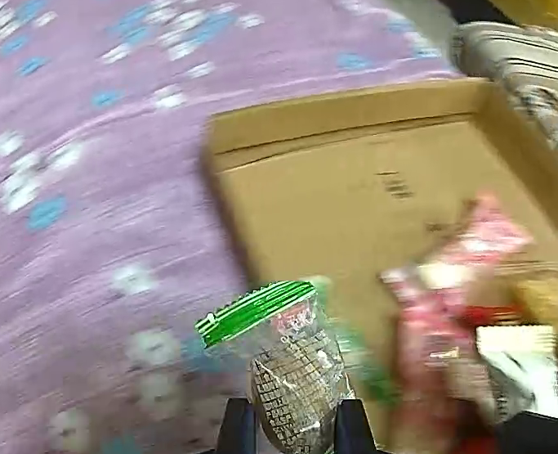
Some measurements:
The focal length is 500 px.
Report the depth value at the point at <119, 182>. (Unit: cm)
28.5
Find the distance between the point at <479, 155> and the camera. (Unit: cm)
33.1
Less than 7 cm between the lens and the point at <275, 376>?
No.
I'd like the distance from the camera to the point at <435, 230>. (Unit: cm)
28.1
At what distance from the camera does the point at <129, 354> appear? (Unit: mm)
221
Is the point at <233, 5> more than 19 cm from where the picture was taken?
Yes.
